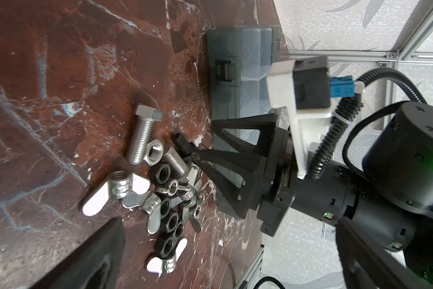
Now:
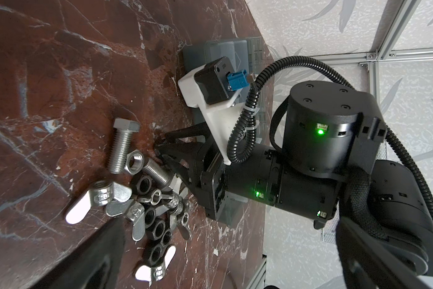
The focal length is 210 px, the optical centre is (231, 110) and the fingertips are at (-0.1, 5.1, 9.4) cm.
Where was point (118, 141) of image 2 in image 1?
[139, 130]
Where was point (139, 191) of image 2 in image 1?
[158, 180]
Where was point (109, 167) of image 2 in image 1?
[129, 157]
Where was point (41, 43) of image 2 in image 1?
[64, 13]
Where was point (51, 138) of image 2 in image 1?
[70, 123]
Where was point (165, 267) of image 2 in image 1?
[176, 260]
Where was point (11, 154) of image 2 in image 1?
[27, 139]
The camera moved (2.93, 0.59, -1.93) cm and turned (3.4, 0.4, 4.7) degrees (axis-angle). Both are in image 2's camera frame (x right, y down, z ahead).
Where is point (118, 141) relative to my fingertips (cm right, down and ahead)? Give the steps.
In image 1: (139, 130)
Lens distortion: small
Corrected for the turn = (139, 130) rotated by (-3.4, -0.4, -4.7) degrees = (139, 150)
Shift in x = 139 - 118 = 21 px
Pixels from centre = 139 - 231 = -92 px
Depth = (focal length * move right - pixels from centre * move ahead) / shift = (210 * 2.93 - (-92) * (-1.93)) / 21 = (615.3 - 177.56) / 21 = 437.74 / 21 = 20.8 cm
Right of the camera ~ -11.2 cm
Down from the camera ~ 2.9 cm
Offset = (right, down, depth) - fingertips = (-11.2, 2.9, 20.8) - (-0.1, 5.1, 9.4) = (-11.1, -2.2, 11.4) cm
Would the fingertips close on that exact spot? no
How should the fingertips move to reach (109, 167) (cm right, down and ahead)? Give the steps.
In image 1: (129, 157)
Lens distortion: small
Corrected for the turn = (129, 157) rotated by (-3.4, -0.4, -4.7) degrees = (130, 179)
Shift in x = 130 - 109 = 21 px
Pixels from centre = 130 - 231 = -101 px
Depth = (focal length * move right - pixels from centre * move ahead) / shift = (210 * 2.93 - (-101) * (-1.93)) / 21 = (615.3 - 194.93) / 21 = 420.37 / 21 = 20.0 cm
Right of the camera ~ -11.7 cm
Down from the camera ~ 5.1 cm
Offset = (right, down, depth) - fingertips = (-11.7, 5.1, 20.0) - (-0.1, 5.1, 9.4) = (-11.6, 0.0, 10.6) cm
Would the fingertips close on that exact spot? no
